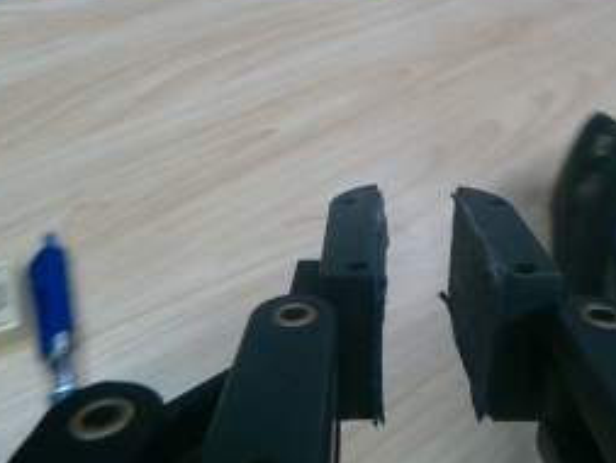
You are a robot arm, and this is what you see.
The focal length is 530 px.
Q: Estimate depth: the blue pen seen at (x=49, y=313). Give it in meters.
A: About 0.226 meters
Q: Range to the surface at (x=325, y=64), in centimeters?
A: About 32.5 centimeters
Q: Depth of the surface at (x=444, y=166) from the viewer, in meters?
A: About 0.282 meters
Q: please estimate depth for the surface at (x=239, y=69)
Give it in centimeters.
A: About 32.2 centimeters
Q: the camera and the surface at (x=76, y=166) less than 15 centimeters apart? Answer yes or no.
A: No
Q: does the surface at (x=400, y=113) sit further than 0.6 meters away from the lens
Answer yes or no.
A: No
